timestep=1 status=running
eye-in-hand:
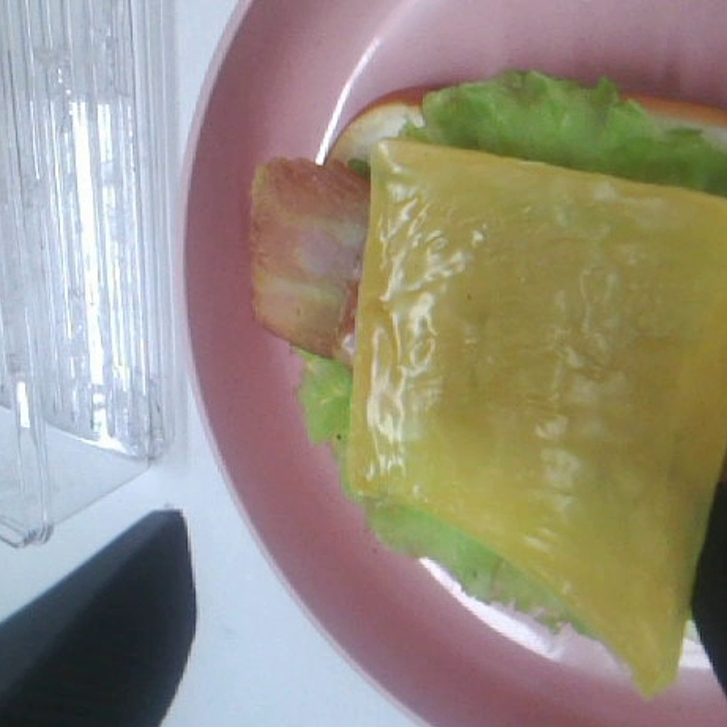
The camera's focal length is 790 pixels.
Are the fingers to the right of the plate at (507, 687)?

no

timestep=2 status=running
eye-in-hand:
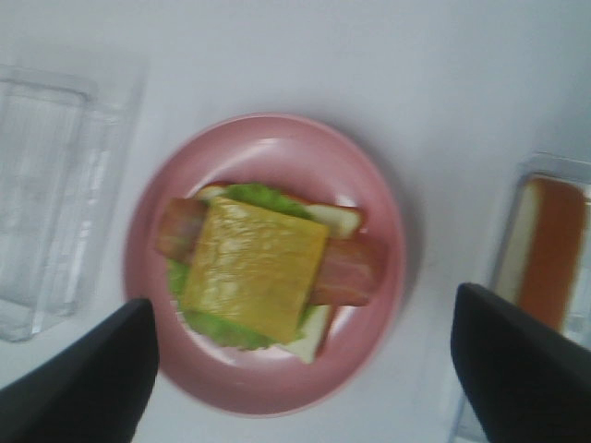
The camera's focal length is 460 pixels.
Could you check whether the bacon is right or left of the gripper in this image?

left

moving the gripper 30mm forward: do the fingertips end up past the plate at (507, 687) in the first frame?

no

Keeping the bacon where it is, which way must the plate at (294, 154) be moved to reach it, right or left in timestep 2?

left

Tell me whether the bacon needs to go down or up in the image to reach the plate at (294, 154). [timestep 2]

up

